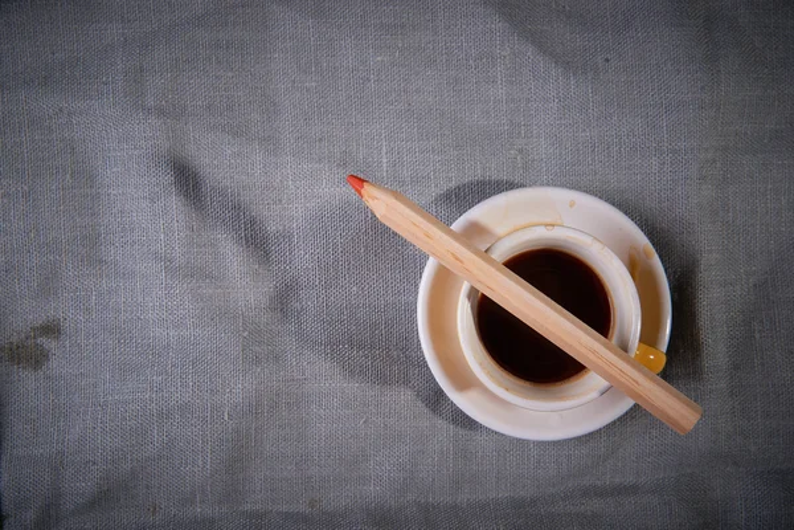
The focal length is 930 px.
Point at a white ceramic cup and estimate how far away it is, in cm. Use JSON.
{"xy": [617, 331], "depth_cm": 38.5}
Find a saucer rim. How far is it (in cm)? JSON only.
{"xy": [557, 418], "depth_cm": 39.8}
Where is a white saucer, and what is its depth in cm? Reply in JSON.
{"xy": [485, 236], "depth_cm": 39.8}
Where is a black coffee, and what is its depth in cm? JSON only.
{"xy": [528, 341], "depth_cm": 40.6}
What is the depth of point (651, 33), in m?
0.429
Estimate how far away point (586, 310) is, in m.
0.401
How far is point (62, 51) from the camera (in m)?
0.423
